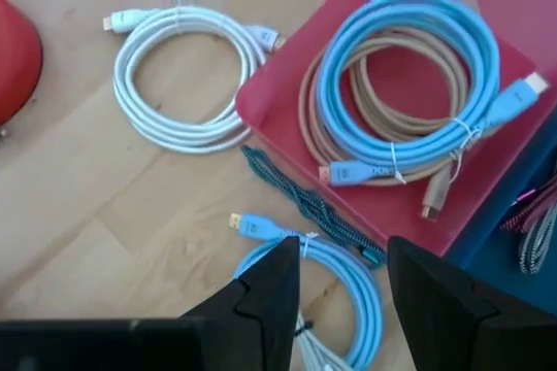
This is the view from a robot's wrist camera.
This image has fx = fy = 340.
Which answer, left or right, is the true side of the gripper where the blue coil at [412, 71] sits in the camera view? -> right
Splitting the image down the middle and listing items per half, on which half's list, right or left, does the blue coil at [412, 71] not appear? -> left
